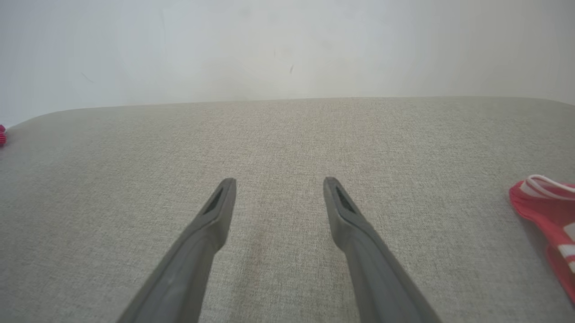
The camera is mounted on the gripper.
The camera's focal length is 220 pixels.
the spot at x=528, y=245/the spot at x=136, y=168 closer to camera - The spot at x=528, y=245
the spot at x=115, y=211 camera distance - 17.7 centimeters
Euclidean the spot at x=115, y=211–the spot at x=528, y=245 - 28.5 centimeters
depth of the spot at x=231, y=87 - 50.4 centimeters
